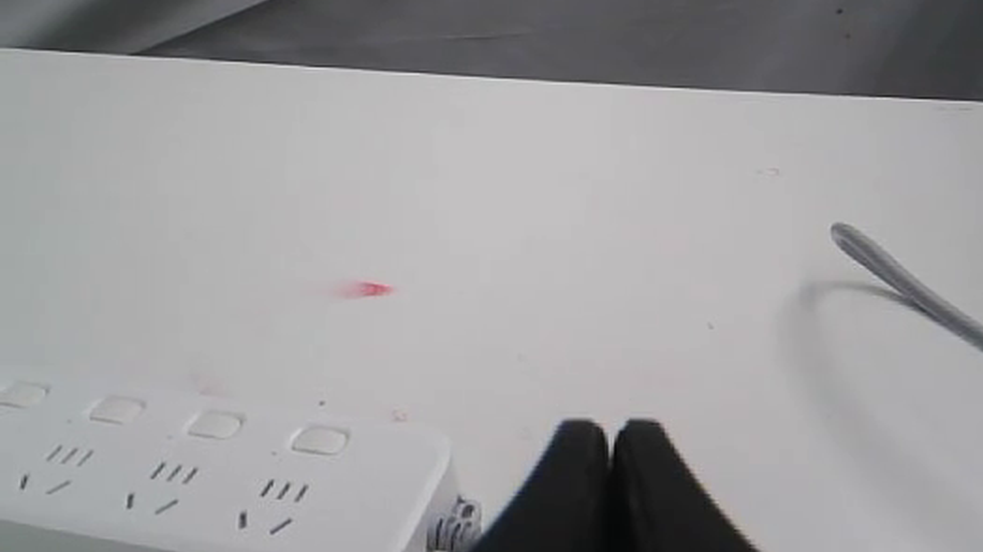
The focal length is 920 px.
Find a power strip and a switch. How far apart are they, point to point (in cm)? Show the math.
Power strip: at (180, 493), depth ≈ 31.8 cm
Switch: at (319, 440), depth ≈ 33.8 cm
Difference across the image ≈ 4.3 cm
Depth difference = 33.8 - 31.8 = 2.0 cm
Total distance = √(difference across the image² + depth difference²) = √(4.3² + 2.0²) = 4.7 cm
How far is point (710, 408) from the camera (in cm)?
39.7
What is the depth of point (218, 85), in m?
0.708
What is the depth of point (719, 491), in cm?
35.7
